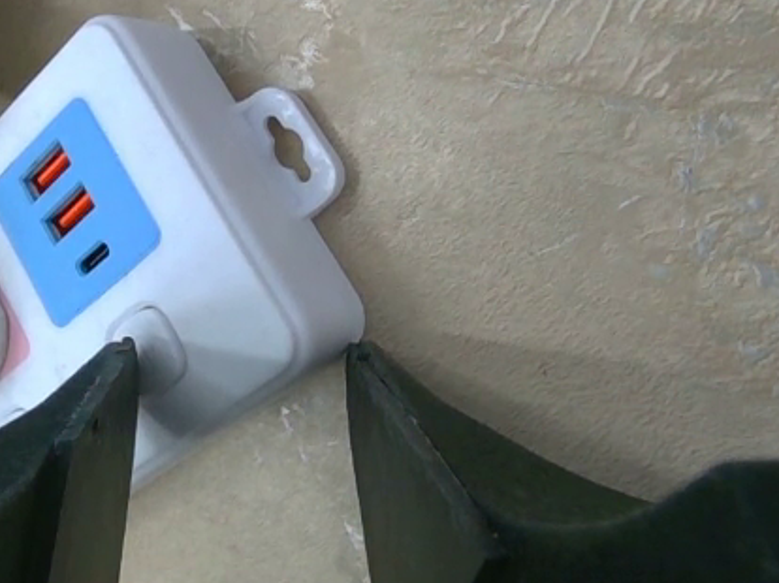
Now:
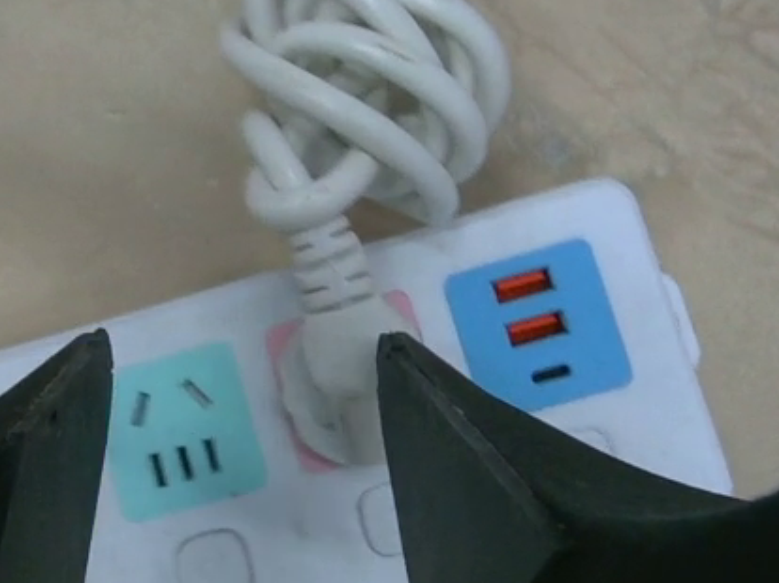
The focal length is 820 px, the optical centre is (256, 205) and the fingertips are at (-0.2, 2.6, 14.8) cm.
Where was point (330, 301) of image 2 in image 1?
out of view
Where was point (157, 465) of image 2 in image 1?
out of view
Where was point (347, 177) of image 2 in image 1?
out of view
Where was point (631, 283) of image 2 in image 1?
[131, 127]
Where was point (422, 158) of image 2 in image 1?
out of view
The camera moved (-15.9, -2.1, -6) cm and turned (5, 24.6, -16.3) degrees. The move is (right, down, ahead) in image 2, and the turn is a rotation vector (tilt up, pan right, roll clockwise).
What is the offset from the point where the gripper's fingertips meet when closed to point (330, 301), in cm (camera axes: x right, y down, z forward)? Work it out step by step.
Match in image 1: out of view, so can't triangulate
Estimated depth ≈ 15.6 cm
Right of the camera = (x - centre x) × depth / focal length = (330 - 256) × 15.6 / 820 = 1.4 cm
Down from the camera = (y - centre y) × depth / focal length = (301 - 205) × 15.6 / 820 = 1.8 cm
From the fingertips = (right, down, depth) - fingertips = (1.4, 1.8, 15.6) - (-0.2, 2.6, 14.8) = (1.6, -0.8, 0.8) cm
Between the fingers? maybe
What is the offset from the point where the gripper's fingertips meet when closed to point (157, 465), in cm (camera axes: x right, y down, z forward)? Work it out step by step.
Match in image 1: out of view, so can't triangulate
Estimated depth ≈ 18.3 cm
Right of the camera = (x - centre x) × depth / focal length = (157 - 256) × 18.3 / 820 = -2.2 cm
Down from the camera = (y - centre y) × depth / focal length = (465 - 205) × 18.3 / 820 = 5.8 cm
From the fingertips = (right, down, depth) - fingertips = (-2.2, 5.8, 18.3) - (-0.2, 2.6, 14.8) = (-2.0, 3.2, 3.5) cm
Between the fingers? no
